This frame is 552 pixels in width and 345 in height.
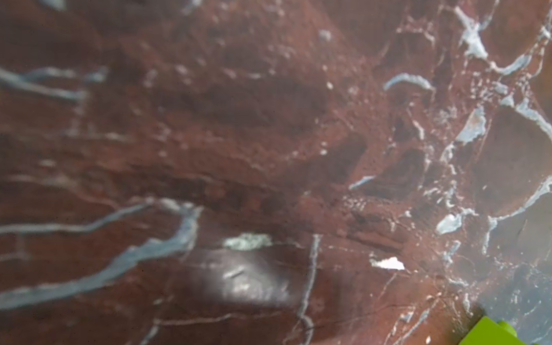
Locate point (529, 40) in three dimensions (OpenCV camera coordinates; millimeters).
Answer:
(83, -41, 105)

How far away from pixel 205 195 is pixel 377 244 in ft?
0.18

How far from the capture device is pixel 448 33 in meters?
0.09

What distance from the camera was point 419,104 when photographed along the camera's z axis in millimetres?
92

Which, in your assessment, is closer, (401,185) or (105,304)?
(105,304)

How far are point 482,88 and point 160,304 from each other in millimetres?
106

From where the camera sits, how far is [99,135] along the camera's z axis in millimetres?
65

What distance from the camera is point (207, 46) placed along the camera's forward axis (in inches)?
2.67

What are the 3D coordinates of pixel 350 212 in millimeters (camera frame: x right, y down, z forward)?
(21, 10, 92)

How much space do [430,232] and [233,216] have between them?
0.07 meters

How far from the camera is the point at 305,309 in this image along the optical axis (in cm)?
9.4

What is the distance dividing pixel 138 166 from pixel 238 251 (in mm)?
27

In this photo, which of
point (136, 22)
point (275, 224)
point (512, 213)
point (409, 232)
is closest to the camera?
point (136, 22)

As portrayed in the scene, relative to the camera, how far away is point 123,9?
6.2 centimetres

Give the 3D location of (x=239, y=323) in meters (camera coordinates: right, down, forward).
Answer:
(-0.009, 0.035, 0.086)

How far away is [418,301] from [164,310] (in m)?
0.09

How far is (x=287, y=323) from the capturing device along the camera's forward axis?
0.09m

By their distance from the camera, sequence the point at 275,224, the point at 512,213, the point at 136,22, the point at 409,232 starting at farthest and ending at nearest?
1. the point at 512,213
2. the point at 409,232
3. the point at 275,224
4. the point at 136,22

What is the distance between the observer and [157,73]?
0.07 m

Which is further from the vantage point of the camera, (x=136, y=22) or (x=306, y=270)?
(x=306, y=270)

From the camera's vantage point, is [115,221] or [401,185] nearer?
[115,221]

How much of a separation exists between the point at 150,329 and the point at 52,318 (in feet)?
0.06

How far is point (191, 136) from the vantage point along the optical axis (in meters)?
0.07
